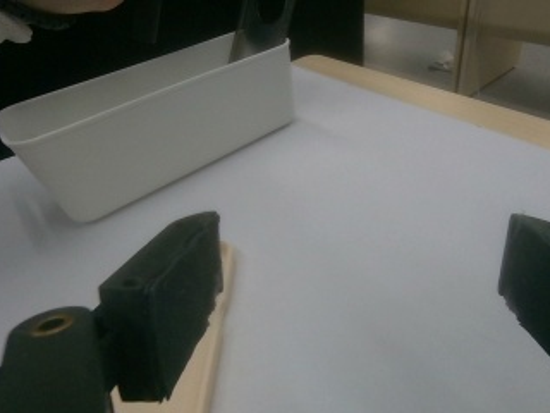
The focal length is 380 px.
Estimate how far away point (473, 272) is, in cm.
26.8
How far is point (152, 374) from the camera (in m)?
0.066
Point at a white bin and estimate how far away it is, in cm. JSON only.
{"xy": [117, 133], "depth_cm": 32.1}
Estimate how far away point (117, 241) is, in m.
0.328
